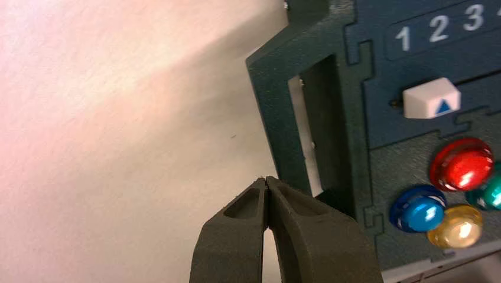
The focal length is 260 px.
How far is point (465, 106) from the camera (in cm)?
12.8
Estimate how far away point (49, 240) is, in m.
0.247
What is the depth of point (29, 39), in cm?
17.1
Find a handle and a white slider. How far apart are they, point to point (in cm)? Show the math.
Handle: at (289, 118), depth ~ 13.0 cm
White slider: at (433, 98), depth ~ 11.2 cm
Offset in the image plane ~ 6.1 cm
Depth offset = 13.0 - 11.2 = 1.8 cm
Straight-line distance = sqrt(offset in the image plane**2 + depth offset**2) = sqrt(6.1**2 + 1.8**2) = 6.4 cm
